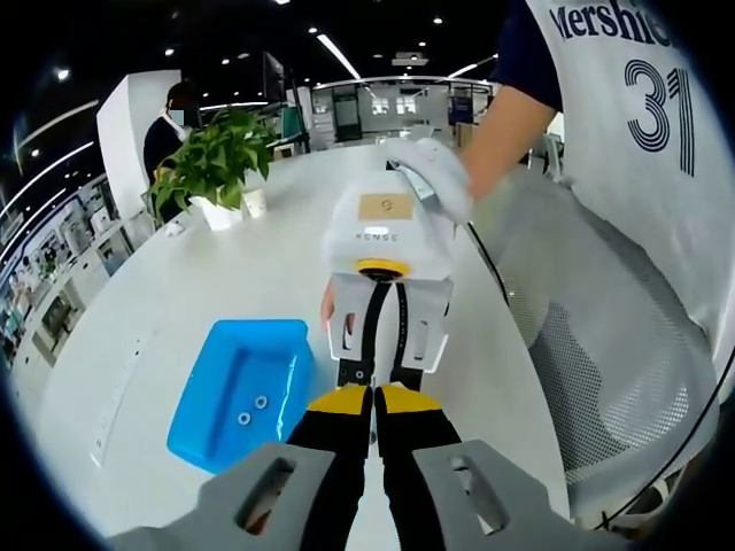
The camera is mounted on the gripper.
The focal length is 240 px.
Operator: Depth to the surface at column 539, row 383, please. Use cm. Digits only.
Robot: 19.3
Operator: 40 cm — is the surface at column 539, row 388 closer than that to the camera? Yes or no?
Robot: Yes
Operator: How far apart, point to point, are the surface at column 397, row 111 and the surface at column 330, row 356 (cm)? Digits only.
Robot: 629.1
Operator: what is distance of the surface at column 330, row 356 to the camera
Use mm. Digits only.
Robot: 259
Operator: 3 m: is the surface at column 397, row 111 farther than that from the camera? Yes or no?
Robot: Yes
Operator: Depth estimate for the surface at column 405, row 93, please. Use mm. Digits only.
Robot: 4611
